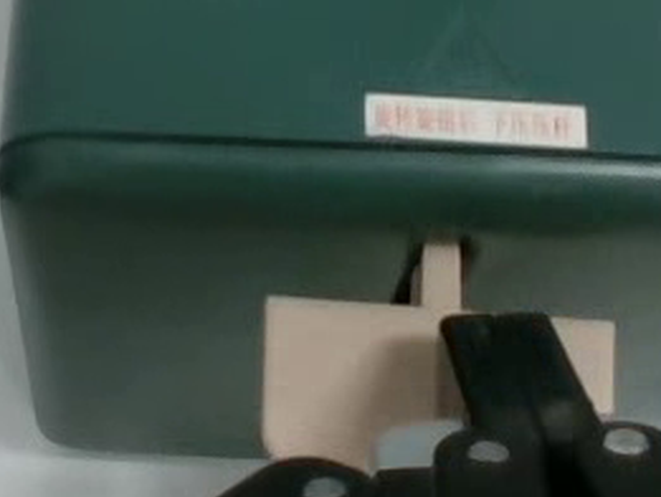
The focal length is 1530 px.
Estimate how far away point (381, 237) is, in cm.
21.2
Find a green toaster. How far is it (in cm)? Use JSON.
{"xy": [452, 24], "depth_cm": 21.3}
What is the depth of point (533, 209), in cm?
20.8
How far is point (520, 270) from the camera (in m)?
0.22
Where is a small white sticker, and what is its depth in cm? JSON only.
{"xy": [474, 122], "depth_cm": 20.8}
